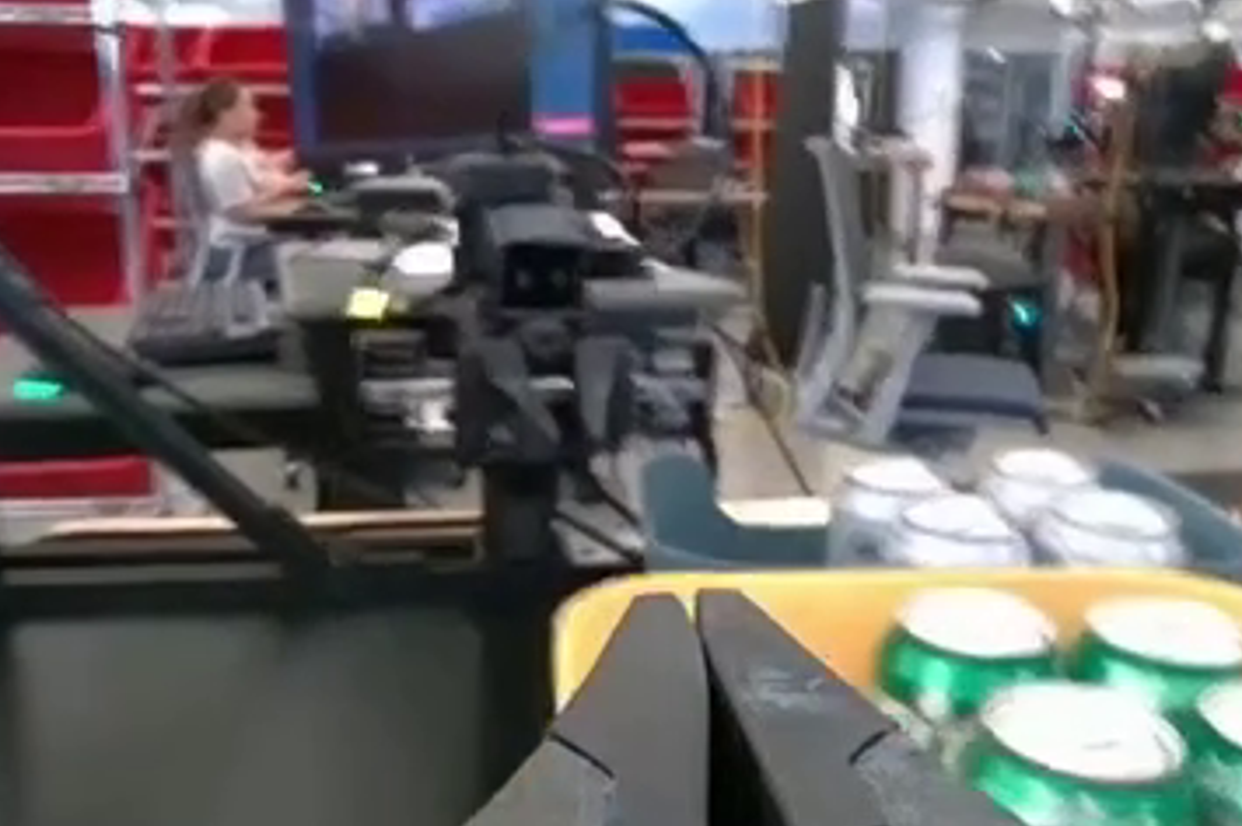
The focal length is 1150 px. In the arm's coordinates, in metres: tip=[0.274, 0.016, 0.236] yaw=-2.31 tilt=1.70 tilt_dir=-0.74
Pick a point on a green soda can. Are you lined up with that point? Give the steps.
Green soda can: at (970, 645)
Going straight down, the gripper lands: below the image
Gap right in the image ≈ 0.124 m
Gap up in the image ≈ 0.256 m
Image right, in the arm's axes = (cos(yaw), sin(yaw)) = (cos(-2.31), sin(-2.31)) = (-0.674, -0.739)
Image up, in the arm's axes = (-sin(yaw), cos(yaw)) = (0.739, -0.674)
Move = gap right × image right + gap up × image up = 0.124 × (-0.674, -0.739) + 0.256 × (0.739, -0.674) = (0.106, -0.264) m
New position = tip + move = (0.274, 0.016) + (0.106, -0.264) = (0.380, -0.248) m
Distance to move = √(0.106² + (-0.264)²) = 0.284 m
Lined up (within 0.02 m)? 0.284 ≥ 0.02, so no
